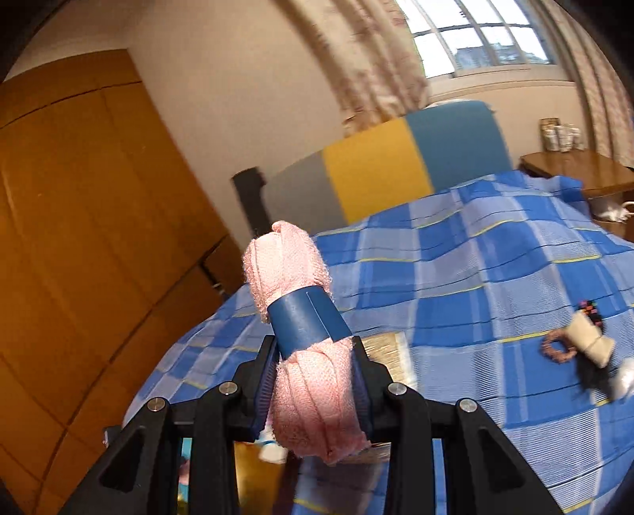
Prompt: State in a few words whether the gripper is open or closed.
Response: Closed around an item

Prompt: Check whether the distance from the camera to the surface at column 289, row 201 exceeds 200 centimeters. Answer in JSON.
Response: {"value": false}

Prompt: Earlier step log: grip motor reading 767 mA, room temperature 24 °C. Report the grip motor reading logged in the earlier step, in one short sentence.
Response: The grip motor reading was 767 mA.

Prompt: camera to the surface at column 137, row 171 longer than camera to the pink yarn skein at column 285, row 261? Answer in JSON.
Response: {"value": true}

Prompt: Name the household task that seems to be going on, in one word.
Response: Tidying

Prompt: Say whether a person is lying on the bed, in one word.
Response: No

